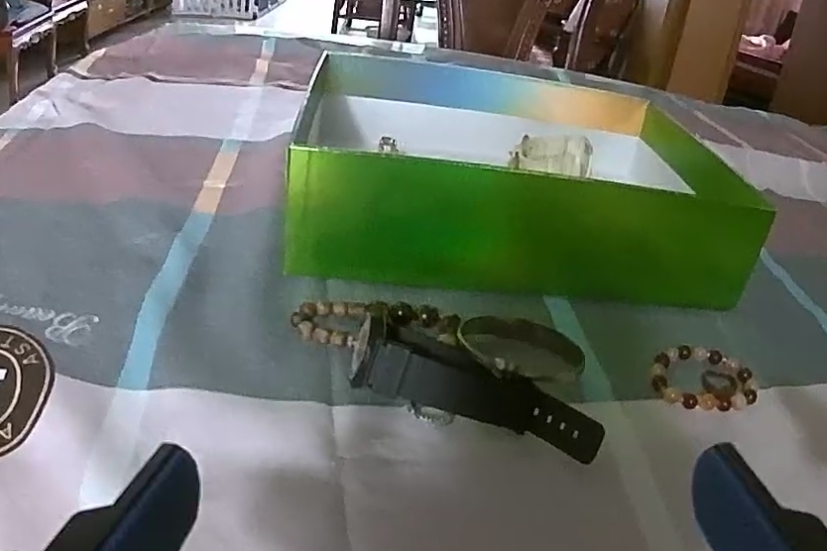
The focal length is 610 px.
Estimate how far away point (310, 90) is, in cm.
35.0
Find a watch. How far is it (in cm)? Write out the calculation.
Position in the image: (401, 363)
Edges: (354, 345), (603, 428)
Size in pixels = √((603 - 354)² + (428 - 345)²) = 262 px
Physical size ≈ 10.5 cm
Depth = focal length · physical size / size in pixels = 610 · 10.5 / 262 = 24.4 cm
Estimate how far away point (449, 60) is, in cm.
77.6
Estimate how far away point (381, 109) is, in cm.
46.3
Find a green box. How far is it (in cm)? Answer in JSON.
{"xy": [390, 220], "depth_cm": 29.7}
